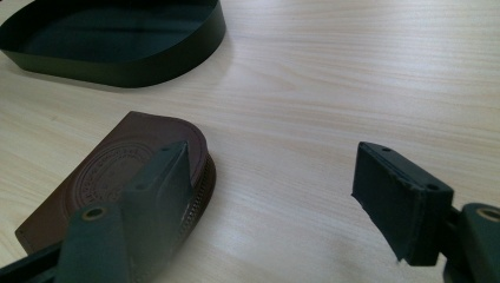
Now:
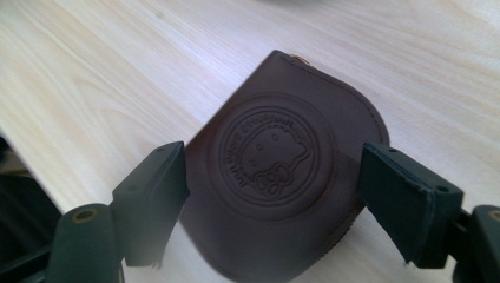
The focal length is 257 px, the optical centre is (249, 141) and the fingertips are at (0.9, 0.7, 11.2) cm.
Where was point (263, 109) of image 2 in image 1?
[116, 146]
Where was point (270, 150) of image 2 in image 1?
[120, 173]
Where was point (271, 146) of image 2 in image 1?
[121, 170]
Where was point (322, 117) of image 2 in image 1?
[160, 140]
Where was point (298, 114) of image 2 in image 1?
[142, 143]
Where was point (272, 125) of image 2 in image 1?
[122, 155]
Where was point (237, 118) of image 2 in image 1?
[94, 159]
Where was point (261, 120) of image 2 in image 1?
[113, 155]
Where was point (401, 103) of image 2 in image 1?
[231, 129]
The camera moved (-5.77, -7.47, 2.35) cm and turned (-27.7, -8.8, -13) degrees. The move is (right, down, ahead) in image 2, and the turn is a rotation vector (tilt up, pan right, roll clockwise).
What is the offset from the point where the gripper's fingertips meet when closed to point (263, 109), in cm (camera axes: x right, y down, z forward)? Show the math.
Match in image 1: (116, 146)
Lens distortion: small
With the camera's turn undone = (116, 146) rotated by (27.7, 8.8, 13) degrees = (165, -12)
Shift in y = -12 − 109 = -121 px
Pixels from centre = -12 − 141 = -153 px
Depth = (focal length × move down − pixels from centre × move ahead) ÷ shift = (257 × (-7.47) − (-153) × 2.35) ÷ (-121) = (-1919.79 − (-359.55)) ÷ (-121) = -1560.24 ÷ (-121) = 12.9 cm
Right of the camera = (x − centre x) × depth ÷ focal length = (263 − 249) × 12.9 ÷ 257 = 0.7 cm
Down from the camera = (y − centre y) × depth ÷ focal length = (109 − 141) × 12.9 ÷ 257 = -1.6 cm
From the fingertips = (right, down, depth) − fingertips = (0.7, -1.6, 12.9) − (0.9, 0.7, 11.2) = (-0.2, -2.3, 1.7) cm
Between the fingers? no
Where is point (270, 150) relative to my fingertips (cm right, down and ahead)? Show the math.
Match in image 1: (120, 173)
Lens distortion: small
With the camera's turn undone = (120, 173) rotated by (27.7, 8.8, 13) degrees = (169, 20)
Shift in y = 20 − 150 = -130 px
Pixels from centre = 20 − 141 = -121 px
Depth = (focal length × move down − pixels from centre × move ahead) ÷ shift = (257 × (-7.47) − (-121) × 2.35) ÷ (-130) = (-1919.79 − (-284.35)) ÷ (-130) = -1635.44 ÷ (-130) = 12.6 cm
Right of the camera = (x − centre x) × depth ÷ focal length = (270 − 249) × 12.6 ÷ 257 = 1.0 cm
Down from the camera = (y − centre y) × depth ÷ focal length = (150 − 141) × 12.6 ÷ 257 = 0.4 cm
From the fingertips = (right, down, depth) − fingertips = (1.0, 0.4, 12.6) − (0.9, 0.7, 11.2) = (0.1, -0.3, 1.4) cm
Between the fingers? maybe
